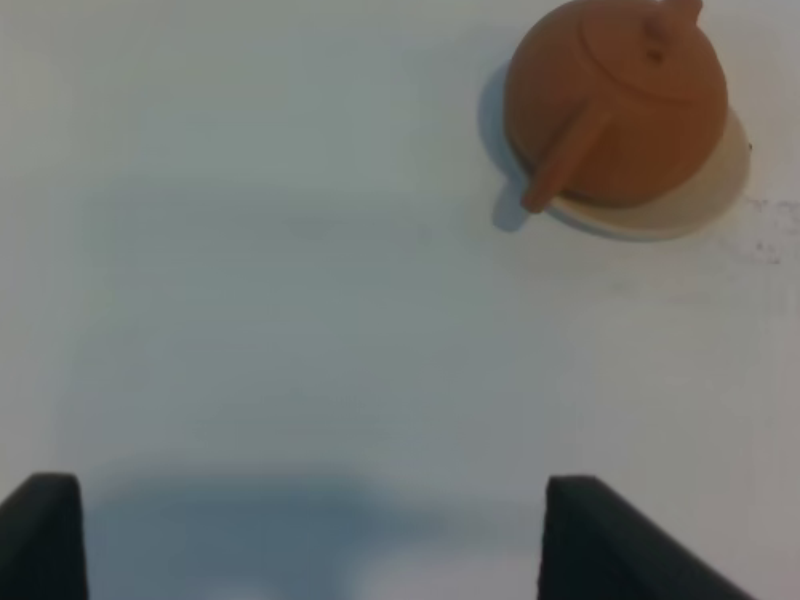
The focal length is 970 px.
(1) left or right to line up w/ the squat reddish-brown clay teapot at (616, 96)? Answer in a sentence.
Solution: With respect to the fingers, the squat reddish-brown clay teapot at (616, 96) is located on the right.
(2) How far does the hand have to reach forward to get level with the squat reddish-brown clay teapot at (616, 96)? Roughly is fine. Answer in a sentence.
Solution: The squat reddish-brown clay teapot at (616, 96) lies ahead of the gripper tips, along the gripper axis, by 28 centimetres.
